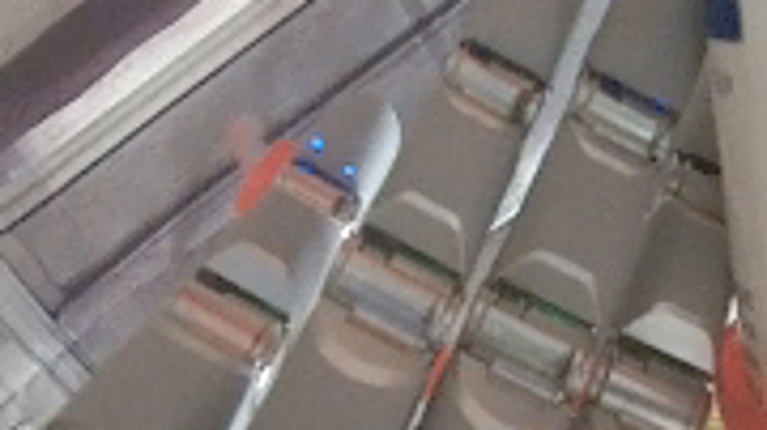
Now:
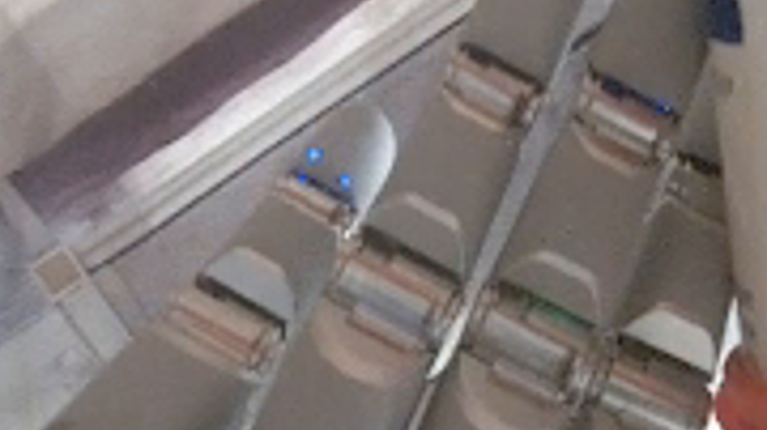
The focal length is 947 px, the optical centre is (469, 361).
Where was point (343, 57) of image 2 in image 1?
[234, 12]
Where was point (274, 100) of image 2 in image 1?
[169, 57]
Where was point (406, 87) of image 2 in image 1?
[305, 42]
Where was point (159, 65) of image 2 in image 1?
[49, 27]
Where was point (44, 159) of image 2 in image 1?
out of view
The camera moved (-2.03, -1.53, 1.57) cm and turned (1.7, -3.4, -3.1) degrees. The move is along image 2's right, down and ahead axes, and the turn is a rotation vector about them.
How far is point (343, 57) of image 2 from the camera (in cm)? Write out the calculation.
Same point in image 1: (234, 12)
Lens distortion: small, but non-square pixels can throw off triangulation
Estimated depth ≈ 56.0 cm
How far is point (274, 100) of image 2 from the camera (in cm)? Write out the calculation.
Same point in image 1: (169, 57)
Lens distortion: small, but non-square pixels can throw off triangulation
Estimated depth ≈ 56.1 cm
